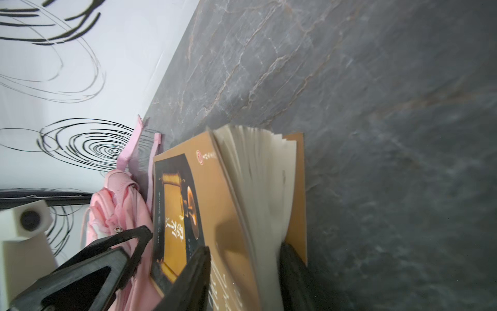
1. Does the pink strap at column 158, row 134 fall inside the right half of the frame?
no
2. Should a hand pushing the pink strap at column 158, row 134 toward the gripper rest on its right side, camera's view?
no
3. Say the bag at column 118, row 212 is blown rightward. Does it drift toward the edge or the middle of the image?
the middle
